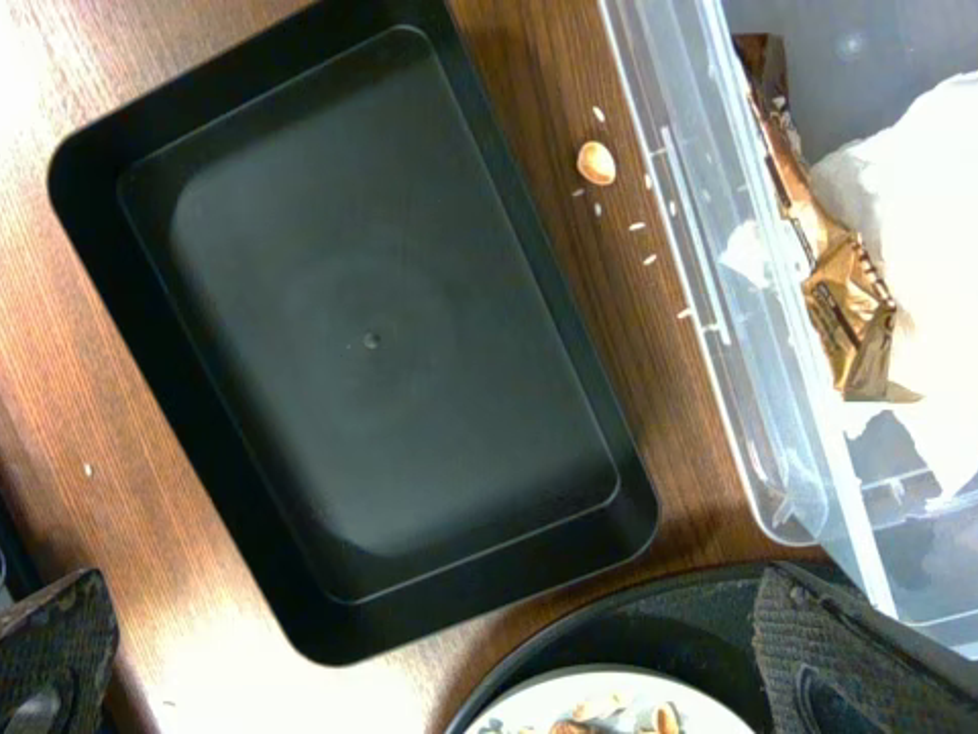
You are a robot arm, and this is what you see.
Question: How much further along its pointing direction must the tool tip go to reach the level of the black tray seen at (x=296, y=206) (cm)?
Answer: 24.5

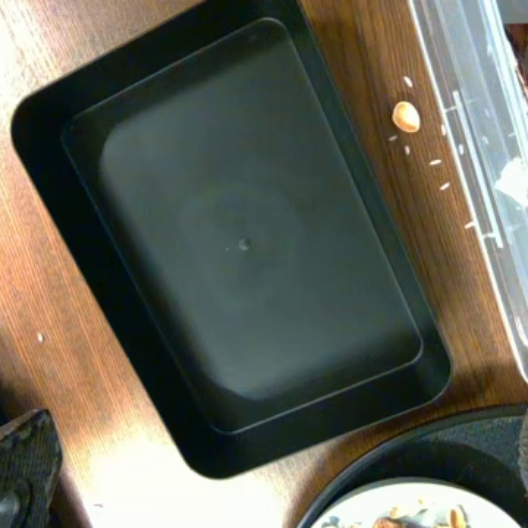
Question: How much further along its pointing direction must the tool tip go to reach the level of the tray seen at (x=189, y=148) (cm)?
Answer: 24.5

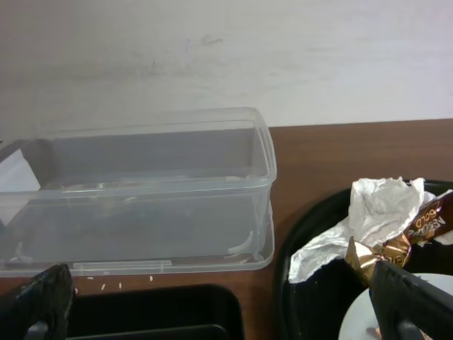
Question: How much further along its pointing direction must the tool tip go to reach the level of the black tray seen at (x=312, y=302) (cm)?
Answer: 11.9

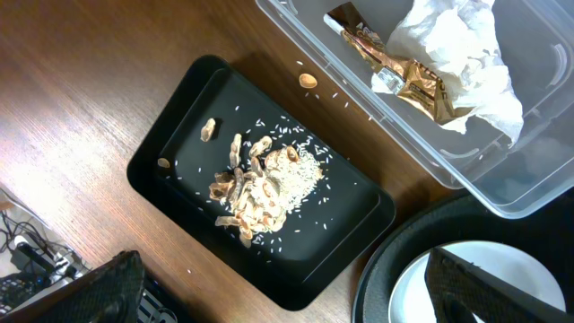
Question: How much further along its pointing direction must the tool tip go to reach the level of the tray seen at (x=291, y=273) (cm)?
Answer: 20.7

